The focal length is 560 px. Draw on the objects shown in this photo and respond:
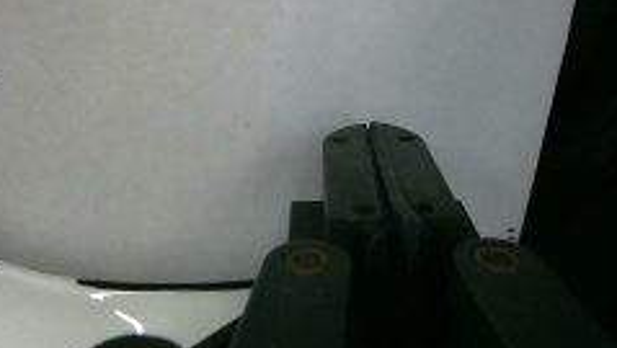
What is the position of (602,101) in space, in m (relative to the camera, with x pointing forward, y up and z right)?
(0.167, 0.022, 0.090)

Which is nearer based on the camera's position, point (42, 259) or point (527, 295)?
point (527, 295)

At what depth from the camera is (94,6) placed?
4.17 inches

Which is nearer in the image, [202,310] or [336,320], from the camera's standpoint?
[336,320]

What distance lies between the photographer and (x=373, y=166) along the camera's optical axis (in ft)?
0.285

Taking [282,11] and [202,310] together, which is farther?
[282,11]

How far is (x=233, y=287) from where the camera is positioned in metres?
0.103

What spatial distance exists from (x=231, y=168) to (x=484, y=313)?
0.062 meters

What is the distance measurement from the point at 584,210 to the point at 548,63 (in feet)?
0.233

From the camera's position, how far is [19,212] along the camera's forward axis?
0.103 meters

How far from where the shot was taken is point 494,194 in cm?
11.8

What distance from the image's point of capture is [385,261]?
0.246 ft

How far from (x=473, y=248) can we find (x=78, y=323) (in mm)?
63

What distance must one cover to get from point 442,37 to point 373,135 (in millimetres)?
32

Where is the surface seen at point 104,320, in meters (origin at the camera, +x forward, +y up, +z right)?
(0.089, -0.022, -0.031)

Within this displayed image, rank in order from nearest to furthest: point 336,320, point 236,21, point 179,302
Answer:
1. point 336,320
2. point 179,302
3. point 236,21

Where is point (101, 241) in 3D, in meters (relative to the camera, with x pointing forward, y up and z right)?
(0.105, -0.012, -0.038)

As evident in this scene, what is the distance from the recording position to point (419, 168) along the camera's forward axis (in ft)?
0.277

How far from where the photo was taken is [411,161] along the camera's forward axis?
0.087m

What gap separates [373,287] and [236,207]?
4.2cm

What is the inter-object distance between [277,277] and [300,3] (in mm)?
66

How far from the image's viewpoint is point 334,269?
66mm

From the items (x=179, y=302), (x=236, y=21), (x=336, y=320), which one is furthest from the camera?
(x=236, y=21)
